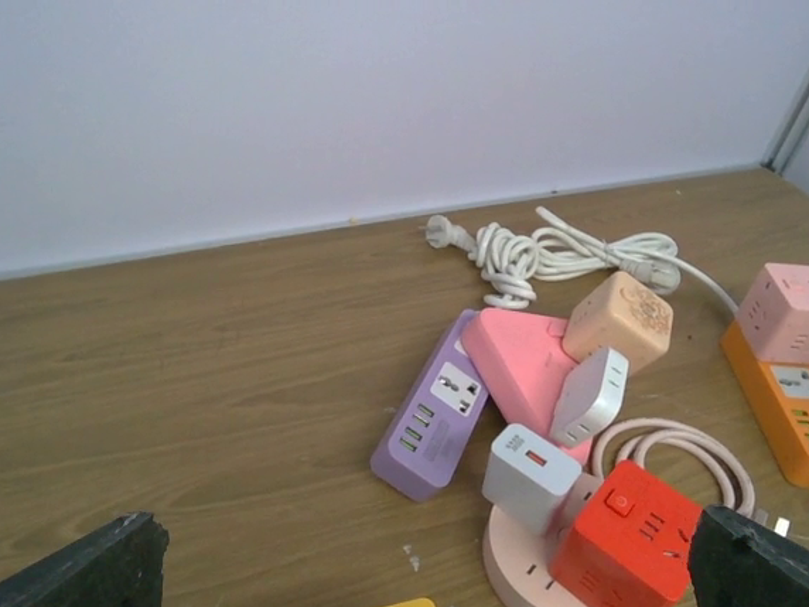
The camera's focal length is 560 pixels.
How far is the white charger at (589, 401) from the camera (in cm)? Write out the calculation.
Real size: about 6.8 cm
Endpoints: (573, 445), (610, 348)
Size in pixels = sqrt((610 - 573)^2 + (445 - 348)^2) = 104 px
Distance = focal length * real size / size in pixels = 560 * 6.8 / 104 = 36.6 cm
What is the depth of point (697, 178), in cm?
74.7
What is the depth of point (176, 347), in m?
0.471
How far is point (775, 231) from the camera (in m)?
0.664
